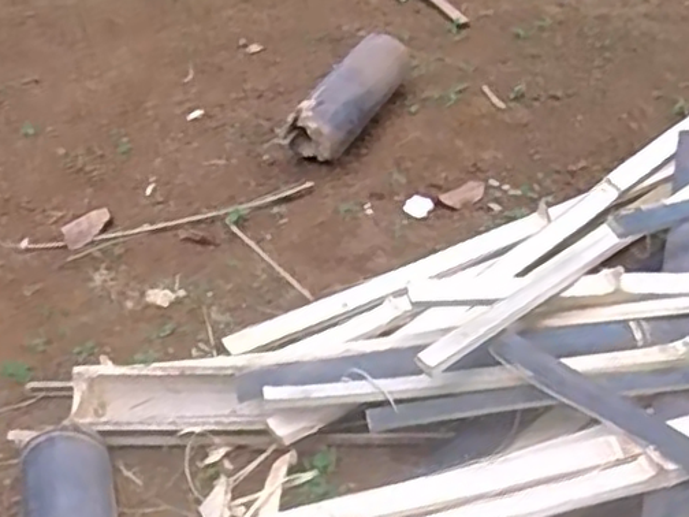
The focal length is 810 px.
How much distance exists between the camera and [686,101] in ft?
4.785

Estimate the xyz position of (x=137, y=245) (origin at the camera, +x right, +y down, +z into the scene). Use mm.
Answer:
(-309, -19, 1192)

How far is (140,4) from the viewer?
1.869 m

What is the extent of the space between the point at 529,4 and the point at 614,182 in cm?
70.7

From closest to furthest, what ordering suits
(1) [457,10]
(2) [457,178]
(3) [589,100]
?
1. (2) [457,178]
2. (3) [589,100]
3. (1) [457,10]

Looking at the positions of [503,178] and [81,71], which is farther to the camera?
[81,71]

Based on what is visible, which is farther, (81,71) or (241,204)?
(81,71)

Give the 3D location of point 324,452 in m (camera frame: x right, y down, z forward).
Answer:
(-0.022, 0.211, 0.882)

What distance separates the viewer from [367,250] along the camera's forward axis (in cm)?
117.2

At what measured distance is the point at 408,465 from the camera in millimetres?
873

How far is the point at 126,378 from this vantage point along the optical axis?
36.75 inches

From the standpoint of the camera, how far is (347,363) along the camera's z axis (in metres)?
0.898

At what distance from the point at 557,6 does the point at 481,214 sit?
28.92 inches

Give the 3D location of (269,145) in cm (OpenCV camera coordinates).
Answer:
(-12.8, -19.3, 137.8)

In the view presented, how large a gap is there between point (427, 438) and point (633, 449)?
212 mm

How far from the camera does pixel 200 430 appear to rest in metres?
0.887

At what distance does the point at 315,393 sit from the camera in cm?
85.1

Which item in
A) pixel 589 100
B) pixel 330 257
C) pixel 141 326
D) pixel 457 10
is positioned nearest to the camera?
pixel 141 326

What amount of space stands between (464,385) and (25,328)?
58.5 centimetres

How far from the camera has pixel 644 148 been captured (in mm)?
1234

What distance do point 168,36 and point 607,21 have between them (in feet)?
3.039

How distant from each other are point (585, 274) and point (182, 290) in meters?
0.528
